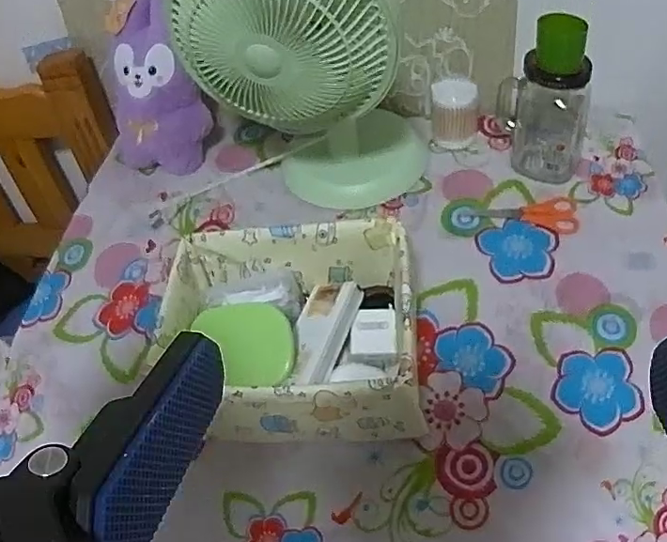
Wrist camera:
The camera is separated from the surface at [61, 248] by 662 mm.
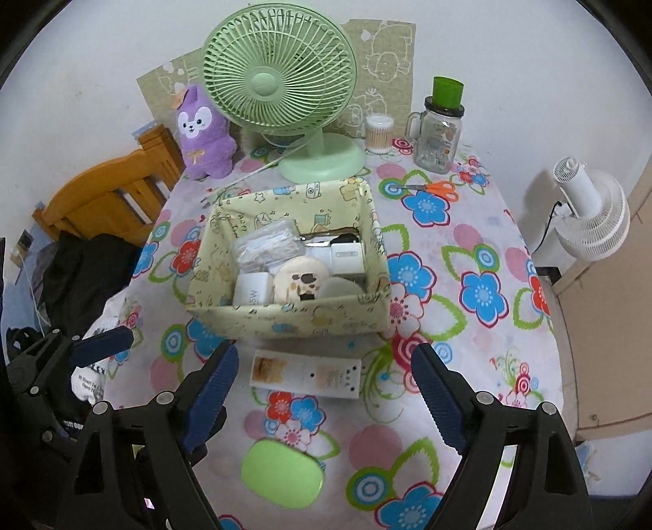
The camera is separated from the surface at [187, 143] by 407 mm.
